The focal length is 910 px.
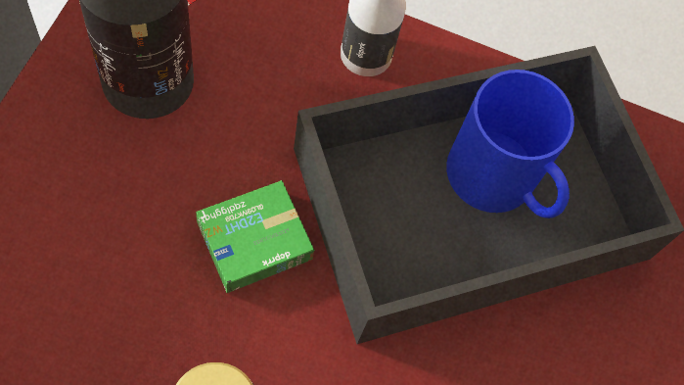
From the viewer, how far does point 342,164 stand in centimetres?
87.2

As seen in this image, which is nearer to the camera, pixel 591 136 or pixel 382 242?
pixel 382 242

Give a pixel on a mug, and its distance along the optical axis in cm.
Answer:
(519, 128), 87.9 cm

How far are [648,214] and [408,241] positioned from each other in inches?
8.83

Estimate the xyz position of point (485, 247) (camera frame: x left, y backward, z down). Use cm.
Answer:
(-13.6, -85.2, 5.2)

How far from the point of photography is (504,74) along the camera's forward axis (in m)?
0.798

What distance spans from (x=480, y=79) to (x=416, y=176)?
112 millimetres

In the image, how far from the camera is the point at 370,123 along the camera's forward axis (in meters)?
0.857

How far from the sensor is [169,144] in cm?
86.5

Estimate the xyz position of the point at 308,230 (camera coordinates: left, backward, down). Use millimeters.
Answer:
(31, -844, 35)

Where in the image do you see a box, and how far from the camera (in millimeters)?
(254, 236), 808 millimeters

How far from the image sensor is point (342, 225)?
0.768 metres

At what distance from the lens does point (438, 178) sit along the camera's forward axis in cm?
87.7

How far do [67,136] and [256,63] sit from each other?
0.196 m

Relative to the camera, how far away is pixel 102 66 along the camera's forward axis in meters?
0.812

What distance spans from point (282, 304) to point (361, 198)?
0.127 m

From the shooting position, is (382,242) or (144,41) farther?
(382,242)

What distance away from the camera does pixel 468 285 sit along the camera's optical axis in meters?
0.757

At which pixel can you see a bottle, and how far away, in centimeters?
(373, 22), 83.7 centimeters
